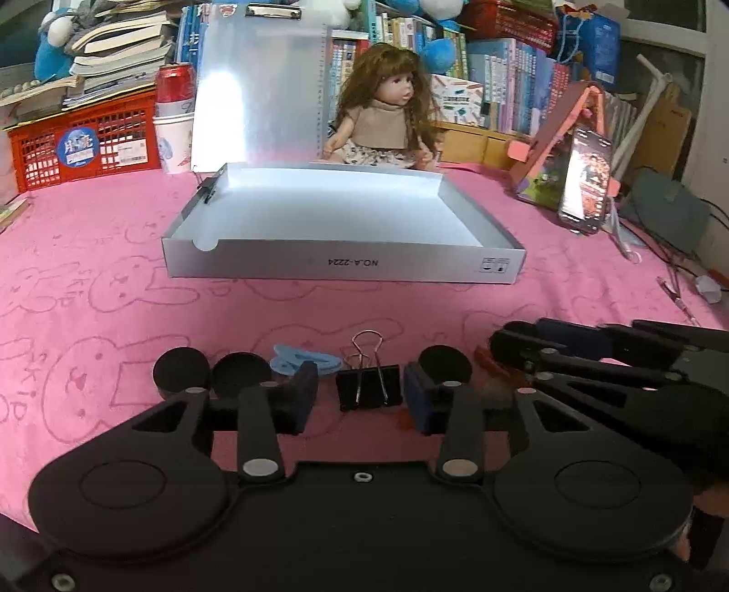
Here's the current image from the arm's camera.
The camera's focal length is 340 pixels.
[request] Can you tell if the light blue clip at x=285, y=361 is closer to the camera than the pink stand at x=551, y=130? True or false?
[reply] True.
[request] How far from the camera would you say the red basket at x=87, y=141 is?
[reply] Depth: 42.4 cm.
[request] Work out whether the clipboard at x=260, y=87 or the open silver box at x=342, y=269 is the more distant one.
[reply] The clipboard is deeper.
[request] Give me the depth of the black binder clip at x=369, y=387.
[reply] Depth: 17.1 cm.
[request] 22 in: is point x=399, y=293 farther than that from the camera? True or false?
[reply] False.
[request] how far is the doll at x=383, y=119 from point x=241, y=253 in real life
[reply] Looks like 39.3 cm.
